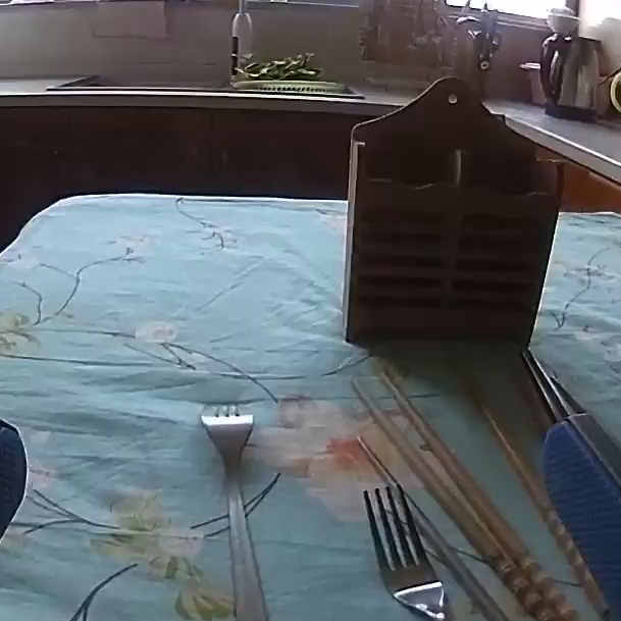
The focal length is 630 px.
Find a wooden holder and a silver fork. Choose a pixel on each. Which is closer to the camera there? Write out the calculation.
Wooden holder: at (456, 203), depth: about 41.5 cm
Silver fork: at (228, 424), depth: about 32.0 cm
Comparison: 32.0 < 41.5
Answer: silver fork
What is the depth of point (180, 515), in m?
0.269
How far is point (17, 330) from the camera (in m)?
0.424
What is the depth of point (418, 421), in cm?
35.0
